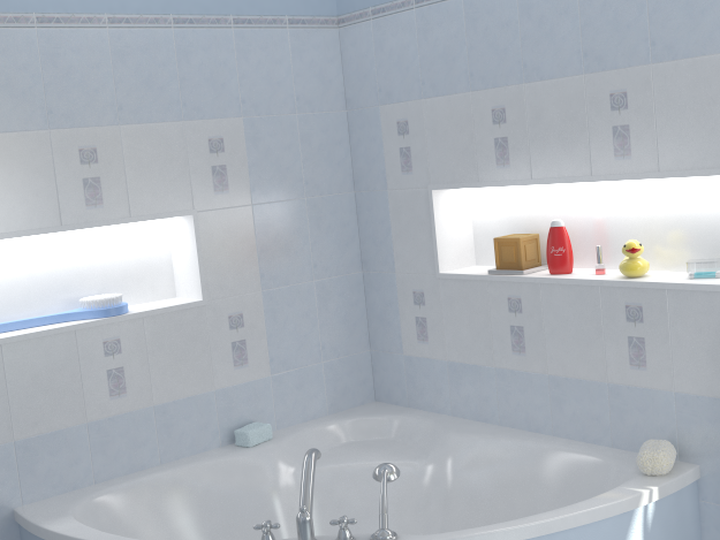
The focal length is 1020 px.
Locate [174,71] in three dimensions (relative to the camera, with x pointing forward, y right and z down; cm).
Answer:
(368, -67, -71)

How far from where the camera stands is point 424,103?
150 inches

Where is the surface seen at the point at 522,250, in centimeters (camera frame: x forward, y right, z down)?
(360, 57, -7)

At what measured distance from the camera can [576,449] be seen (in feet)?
11.1

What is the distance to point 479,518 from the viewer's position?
354cm

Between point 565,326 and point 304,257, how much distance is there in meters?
1.13

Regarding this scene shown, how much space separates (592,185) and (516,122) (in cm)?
34

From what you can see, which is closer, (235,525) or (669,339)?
(669,339)

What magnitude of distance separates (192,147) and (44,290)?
2.40 ft

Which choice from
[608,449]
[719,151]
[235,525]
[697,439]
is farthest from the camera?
[235,525]

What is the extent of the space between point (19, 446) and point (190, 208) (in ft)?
3.32

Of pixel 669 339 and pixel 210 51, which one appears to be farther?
pixel 210 51

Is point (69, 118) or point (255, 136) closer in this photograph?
point (69, 118)

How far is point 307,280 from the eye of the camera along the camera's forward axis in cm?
407

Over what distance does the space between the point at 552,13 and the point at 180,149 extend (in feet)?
4.58

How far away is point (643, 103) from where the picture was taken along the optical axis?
3066 mm

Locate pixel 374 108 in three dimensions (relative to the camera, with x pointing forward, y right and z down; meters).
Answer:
(4.04, 0.06, -0.64)

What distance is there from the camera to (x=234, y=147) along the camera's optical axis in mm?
3846

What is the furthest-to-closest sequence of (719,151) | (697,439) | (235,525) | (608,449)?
(235,525) → (608,449) → (697,439) → (719,151)

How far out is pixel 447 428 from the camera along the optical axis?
3789 mm

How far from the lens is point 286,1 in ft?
13.0

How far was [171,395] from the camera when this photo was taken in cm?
371

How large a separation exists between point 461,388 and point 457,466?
0.37m
